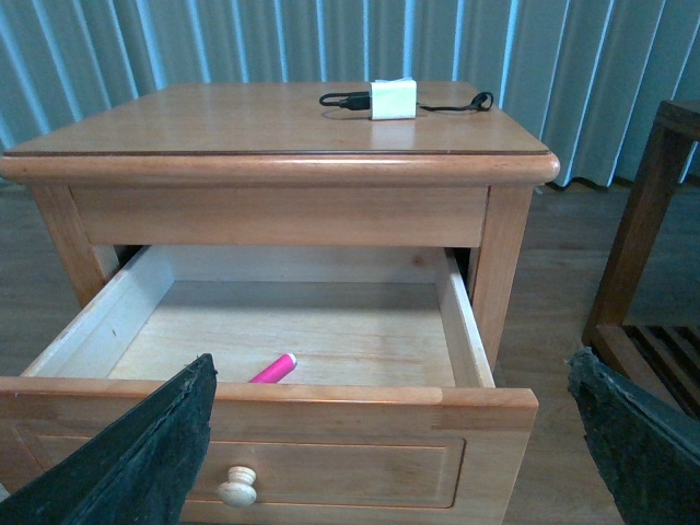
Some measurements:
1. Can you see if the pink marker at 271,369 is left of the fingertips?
Yes
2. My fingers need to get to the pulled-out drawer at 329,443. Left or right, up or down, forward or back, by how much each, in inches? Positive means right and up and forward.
(-0.9, -6.5, +4.2)
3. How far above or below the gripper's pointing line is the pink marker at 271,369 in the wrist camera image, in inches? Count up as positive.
-8.5
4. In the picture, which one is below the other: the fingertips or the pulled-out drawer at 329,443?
The pulled-out drawer at 329,443
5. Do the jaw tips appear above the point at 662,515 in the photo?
Yes
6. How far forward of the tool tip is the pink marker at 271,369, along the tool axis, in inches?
9.0
